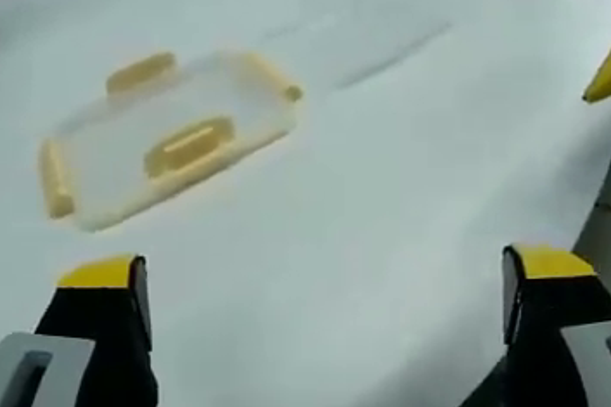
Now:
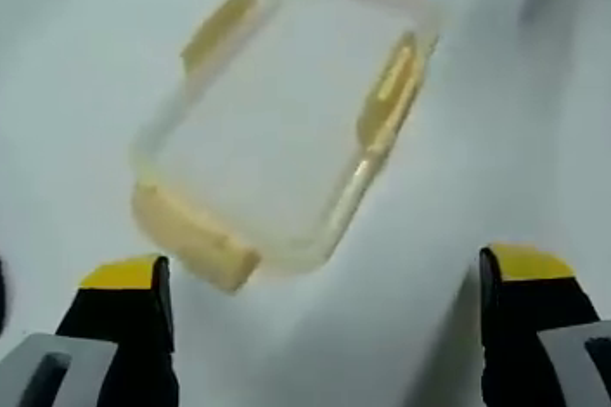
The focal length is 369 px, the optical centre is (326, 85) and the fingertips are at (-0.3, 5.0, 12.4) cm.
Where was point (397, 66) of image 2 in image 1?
[191, 136]
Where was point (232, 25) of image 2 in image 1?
[147, 77]
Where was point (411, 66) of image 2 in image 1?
[216, 142]
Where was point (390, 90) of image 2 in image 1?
[177, 149]
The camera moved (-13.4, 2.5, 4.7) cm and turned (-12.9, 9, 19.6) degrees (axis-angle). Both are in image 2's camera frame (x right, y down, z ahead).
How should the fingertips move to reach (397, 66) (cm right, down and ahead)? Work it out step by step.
Same point in image 1: (191, 136)
Lens distortion: small
Corrected for the turn = (191, 136) rotated by (12.9, -9, -19.6) degrees = (138, 109)
Shift in x = 138 - 397 = -259 px
Pixels from centre = 138 - 326 = -188 px
Depth = (focal length * move right - pixels from centre * move ahead) / shift = (369 * (-13.4) - (-188) * 4.7) / (-259) = (-4944.6 - (-883.6)) / (-259) = -4061 / (-259) = 15.7 cm
Right of the camera = (x - centre x) * depth / focal length = (397 - 326) * 15.7 / 369 = 3.0 cm
Down from the camera = (y - centre y) * depth / focal length = (66 - 85) * 15.7 / 369 = -0.8 cm
From the fingertips = (right, down, depth) - fingertips = (3.0, -0.8, 15.7) - (-0.3, 5.0, 12.4) = (3.3, -5.8, 3.3) cm
If I closed now, would that point be between the fingertips? no
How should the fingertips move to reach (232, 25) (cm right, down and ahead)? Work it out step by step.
Same point in image 1: (147, 77)
Lens distortion: too large to triangulate
Estimated depth: about 19.3 cm
Right of the camera: about -5.0 cm
Down from the camera: about -3.3 cm
From the fingertips = (right, down, depth) - fingertips = (-5.0, -3.3, 19.3) - (-0.3, 5.0, 12.4) = (-4.7, -8.3, 6.9) cm
If I closed now, would that point be between the fingertips? no
